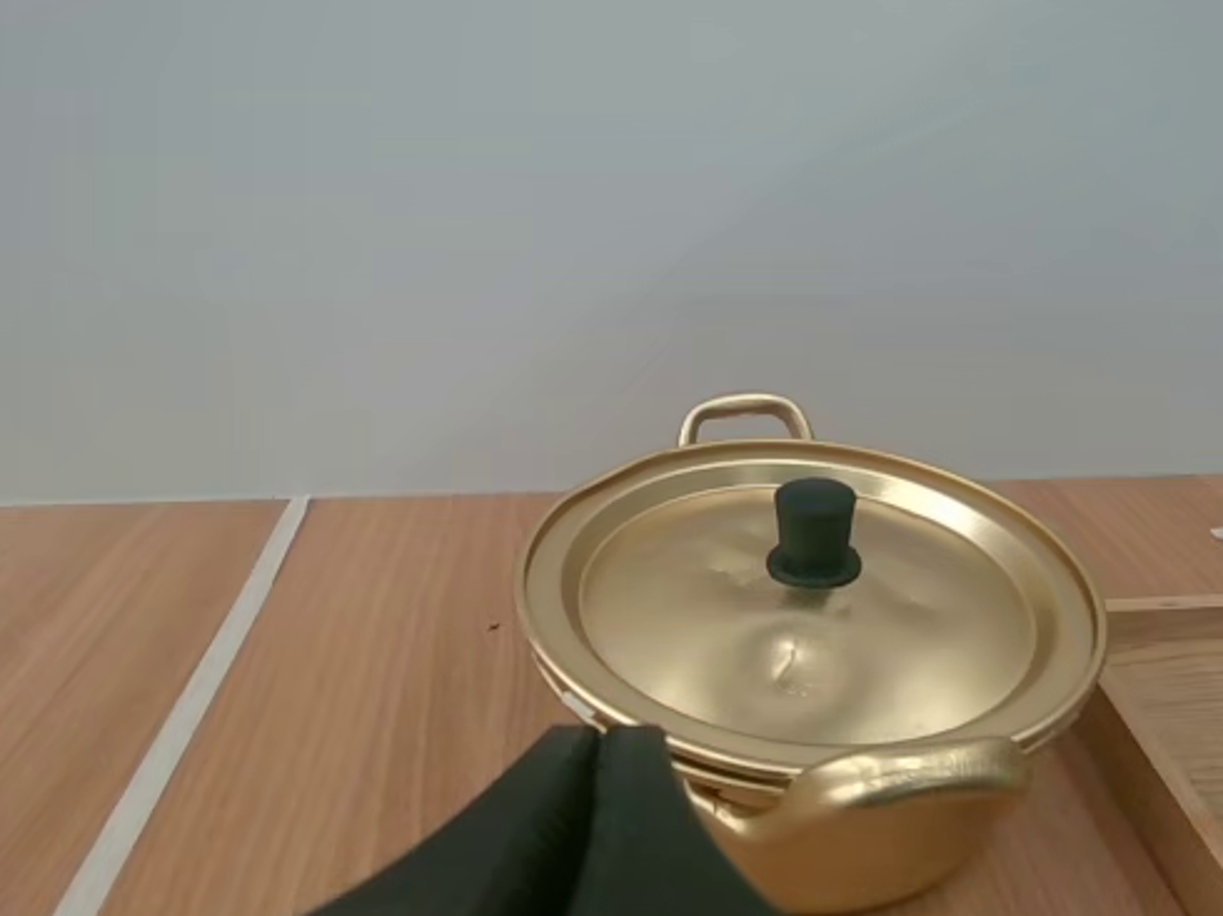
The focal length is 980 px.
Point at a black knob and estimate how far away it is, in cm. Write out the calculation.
Pixel: (817, 555)
Edges: (814, 477), (814, 587)
Size in the image = 587 - 477 = 110 px
True size ~ 3.2 cm
Distance from the camera = focal length * true size / size in the image = 980 * 3.2 / 110 = 28.5 cm
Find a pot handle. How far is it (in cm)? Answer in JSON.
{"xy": [750, 403], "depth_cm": 37.2}
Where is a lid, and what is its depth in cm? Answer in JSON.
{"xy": [799, 602], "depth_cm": 27.5}
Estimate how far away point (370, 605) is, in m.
0.409
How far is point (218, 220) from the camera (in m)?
0.417
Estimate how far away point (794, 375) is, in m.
0.477
